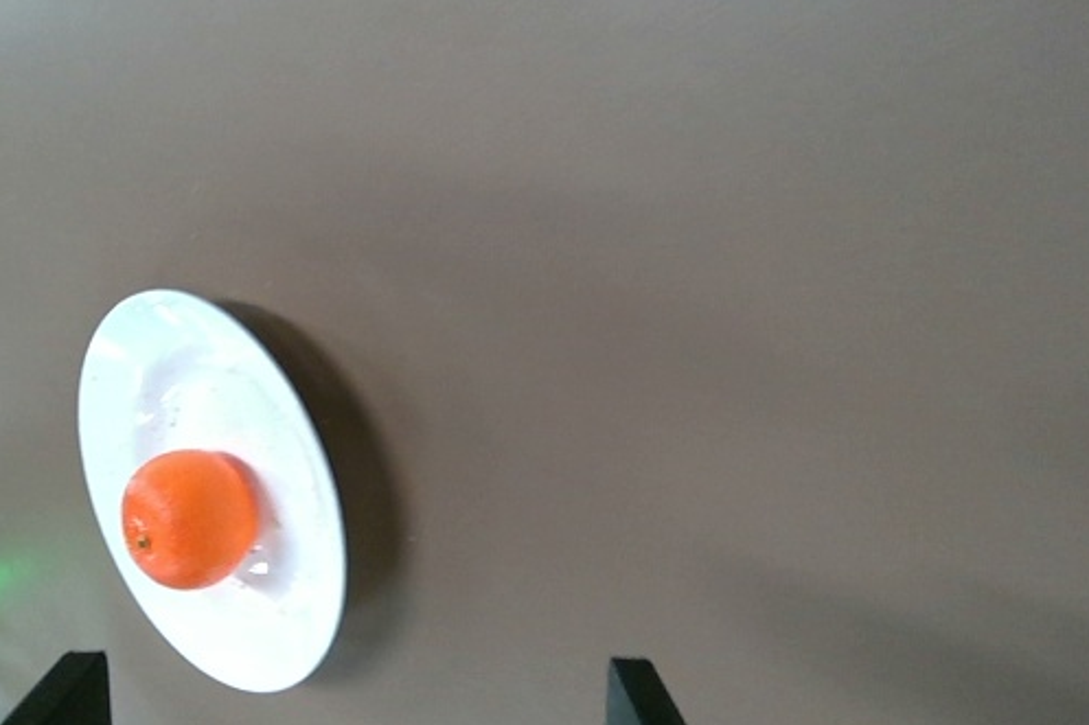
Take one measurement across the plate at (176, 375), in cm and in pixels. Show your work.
Physical size ~ 21.5 cm
Edges: (146, 291), (278, 688)
Size in pixels = sqrt((278 - 146)**2 + (688 - 291)**2) = 418 px
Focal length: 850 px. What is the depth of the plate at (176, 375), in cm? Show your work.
Distance from the camera = focal length * physical size / size in pixels = 850 * 21.5 / 418 = 43.7 cm
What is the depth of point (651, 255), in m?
0.29
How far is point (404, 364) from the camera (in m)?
0.38
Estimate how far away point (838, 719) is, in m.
0.29
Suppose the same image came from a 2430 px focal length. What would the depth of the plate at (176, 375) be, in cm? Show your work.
Distance from the camera = focal length * physical size / size in pixels = 2430 * 21.5 / 418 = 125.0 cm
